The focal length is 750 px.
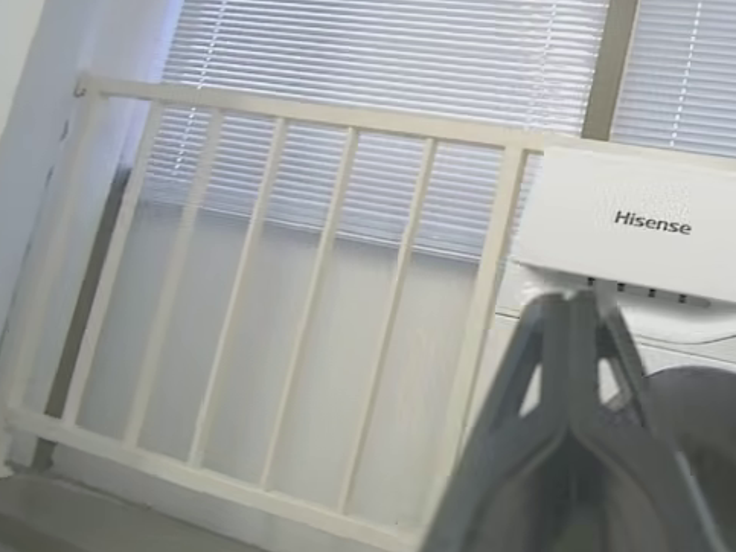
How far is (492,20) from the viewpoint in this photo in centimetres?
135.6

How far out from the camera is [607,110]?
1.231m

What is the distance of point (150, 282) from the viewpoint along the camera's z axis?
5.356 feet

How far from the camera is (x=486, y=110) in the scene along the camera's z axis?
4.401ft

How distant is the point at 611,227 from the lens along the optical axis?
1.594ft

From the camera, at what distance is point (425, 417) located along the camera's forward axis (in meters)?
1.366

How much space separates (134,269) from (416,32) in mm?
714

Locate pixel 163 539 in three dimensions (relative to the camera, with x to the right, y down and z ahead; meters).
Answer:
(-0.361, 0.484, 1.620)

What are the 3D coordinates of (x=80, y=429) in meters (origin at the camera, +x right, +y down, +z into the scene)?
(-0.525, 0.283, 1.669)

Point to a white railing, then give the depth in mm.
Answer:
(288, 256), 1498 mm

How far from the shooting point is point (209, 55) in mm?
1645

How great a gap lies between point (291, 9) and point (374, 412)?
809 millimetres

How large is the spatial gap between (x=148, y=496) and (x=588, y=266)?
1.324 metres

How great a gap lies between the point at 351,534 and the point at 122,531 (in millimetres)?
488

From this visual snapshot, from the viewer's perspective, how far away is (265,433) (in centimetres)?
150.5
